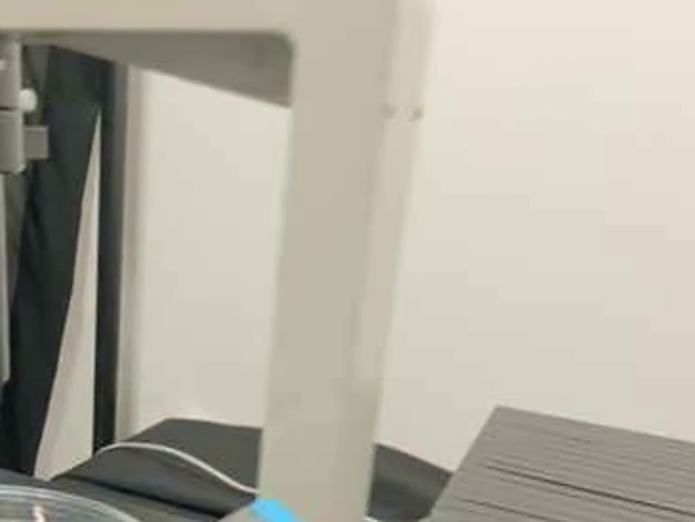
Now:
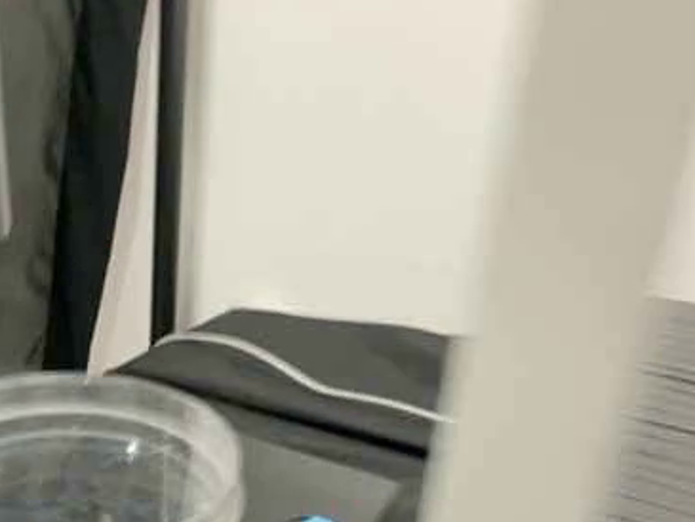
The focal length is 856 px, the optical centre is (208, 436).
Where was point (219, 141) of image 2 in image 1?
[152, 279]
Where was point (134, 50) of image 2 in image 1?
[76, 202]
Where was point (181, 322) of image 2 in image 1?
[121, 433]
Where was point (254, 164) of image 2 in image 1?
[182, 298]
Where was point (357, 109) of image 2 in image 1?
[266, 254]
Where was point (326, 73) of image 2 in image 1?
[240, 224]
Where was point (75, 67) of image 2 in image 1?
[25, 216]
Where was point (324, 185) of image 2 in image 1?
[242, 315]
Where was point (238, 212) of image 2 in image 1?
[170, 337]
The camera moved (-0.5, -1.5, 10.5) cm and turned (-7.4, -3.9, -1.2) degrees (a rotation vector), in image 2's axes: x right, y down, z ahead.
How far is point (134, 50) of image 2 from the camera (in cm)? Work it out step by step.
Same point in image 1: (76, 202)
Lens distortion: small
Corrected for the turn = (76, 202) rotated by (7.4, 3.9, 1.2) degrees = (137, 78)
Shift in y = 78 - 50 = 28 px
Pixels from centre = 78 - 436 = -358 px
Depth = (focal length · move down - pixels from centre · move ahead) / shift = (856 · (-1.5) - (-358) · 10.5) / 28 = (-1284 - (-3759)) / 28 = 2475 / 28 = 88.4 cm
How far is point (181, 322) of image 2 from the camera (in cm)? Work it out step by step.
Same point in image 1: (121, 433)
Lens distortion: small
Corrected for the turn = (121, 433) rotated by (7.4, 3.9, 1.2) degrees = (180, 321)
Shift in x = 180 - 181 = -1 px, too small to triangulate
Depth by eye ≈ 96.2 cm
